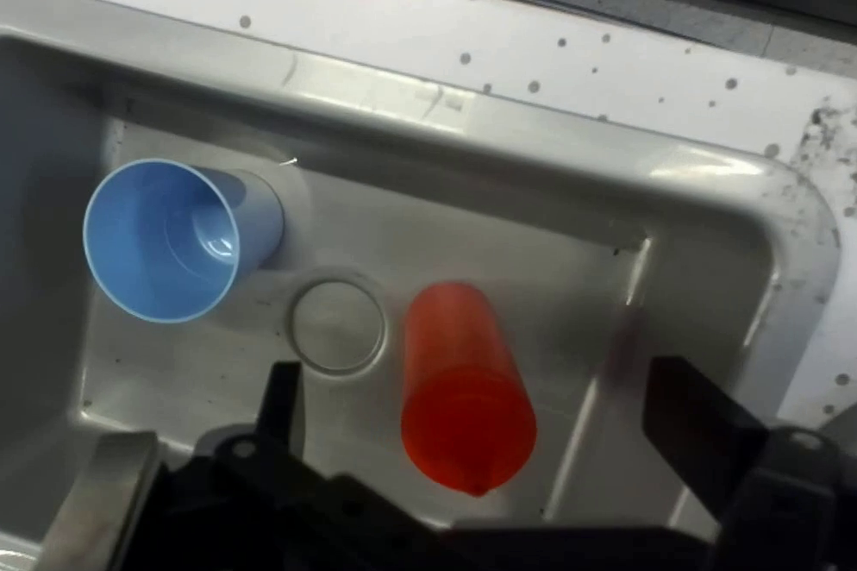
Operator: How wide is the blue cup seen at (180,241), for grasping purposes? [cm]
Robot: Approximately 5.8 cm.
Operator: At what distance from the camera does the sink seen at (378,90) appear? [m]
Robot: Approximately 0.165 m.
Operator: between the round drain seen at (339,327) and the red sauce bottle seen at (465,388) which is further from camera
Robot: The round drain.
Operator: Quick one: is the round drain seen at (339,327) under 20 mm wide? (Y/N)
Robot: N.
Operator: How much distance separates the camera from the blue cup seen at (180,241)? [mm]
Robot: Approximately 223 mm.
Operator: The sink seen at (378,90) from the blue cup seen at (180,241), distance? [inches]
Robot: Approximately 3.8 in.
